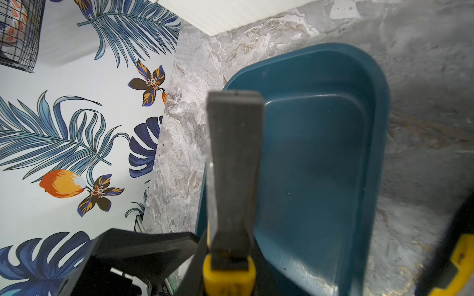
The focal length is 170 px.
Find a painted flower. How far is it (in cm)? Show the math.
Position in the image: (153, 80)
Edges: (143, 105), (153, 71)
Size in pixels = √((153 - 143)² + (105 - 71)²) = 35 px
Actual size ≈ 11.0 cm
Depth = focal length × actual size / size in pixels = 170 × 11.0 / 35 = 53.4 cm
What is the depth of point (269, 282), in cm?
6.0
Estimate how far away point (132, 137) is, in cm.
53.0
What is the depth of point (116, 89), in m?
0.486
